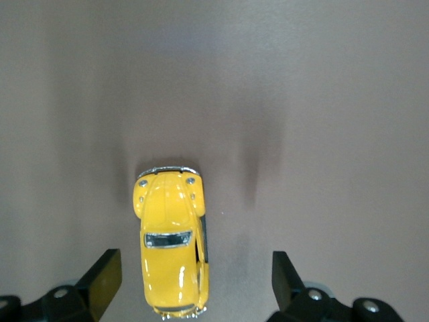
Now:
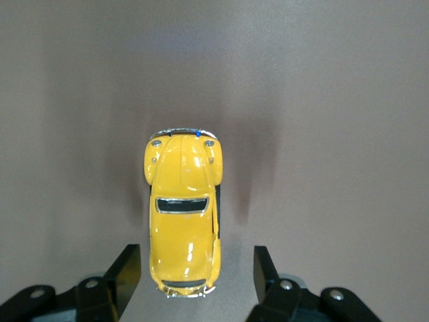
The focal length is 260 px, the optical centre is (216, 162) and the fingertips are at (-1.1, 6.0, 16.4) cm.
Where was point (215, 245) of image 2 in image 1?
[201, 272]
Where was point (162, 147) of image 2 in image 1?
[148, 187]
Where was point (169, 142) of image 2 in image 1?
[154, 181]
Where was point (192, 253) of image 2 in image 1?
[179, 281]
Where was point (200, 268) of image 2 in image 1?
[187, 295]
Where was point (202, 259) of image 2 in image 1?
[188, 286]
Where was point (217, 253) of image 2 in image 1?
[204, 277]
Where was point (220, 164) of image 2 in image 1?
[201, 197]
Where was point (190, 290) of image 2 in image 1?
[183, 313]
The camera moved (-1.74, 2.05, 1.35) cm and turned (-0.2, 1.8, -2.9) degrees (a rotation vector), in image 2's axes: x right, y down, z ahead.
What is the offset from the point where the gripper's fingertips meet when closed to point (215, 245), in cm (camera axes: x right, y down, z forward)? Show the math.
Match in image 1: (201, 272)
Lens distortion: small
With the camera's turn undone = (201, 272) rotated by (0.2, -1.8, 2.9) degrees = (187, 270)
Shift in x = 187 - 215 = -28 px
Pixels from centre = 187 - 216 = -29 px
Depth = (focal length * move right - pixels from centre * move ahead) / shift = (260 * (-1.74) - (-29) * 1.35) / (-28) = (-452.4 - (-39.15)) / (-28) = -413.25 / (-28) = 14.8 cm
Right of the camera = (x - centre x) * depth / focal length = (215 - 216) * 14.8 / 260 = -0.1 cm
Down from the camera = (y - centre y) * depth / focal length = (245 - 162) * 14.8 / 260 = 4.7 cm
Offset = (right, down, depth) - fingertips = (-0.1, 4.7, 14.8) - (-1.1, 6.0, 16.4) = (1.0, -1.3, -1.6) cm
Between the fingers? maybe
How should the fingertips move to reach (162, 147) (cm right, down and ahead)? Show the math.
Match in image 1: (148, 187)
Lens distortion: small
With the camera's turn undone = (148, 187) rotated by (0.2, -1.8, 2.9) degrees = (138, 183)
Shift in y = 183 - 147 = 36 px
Pixels from centre = 183 - 162 = 21 px
Depth = (focal length * move down - pixels from centre * move ahead) / shift = (260 * 2.05 - 21 * 1.35) / 36 = (533 - 28.35) / 36 = 504.65 / 36 = 14.0 cm
Right of the camera = (x - centre x) * depth / focal length = (162 - 216) * 14.0 / 260 = -2.9 cm
Down from the camera = (y - centre y) * depth / focal length = (147 - 162) * 14.0 / 260 = -0.8 cm
Offset = (right, down, depth) - fingertips = (-2.9, -0.8, 14.0) - (-1.1, 6.0, 16.4) = (-1.8, -6.8, -2.4) cm
Between the fingers? no
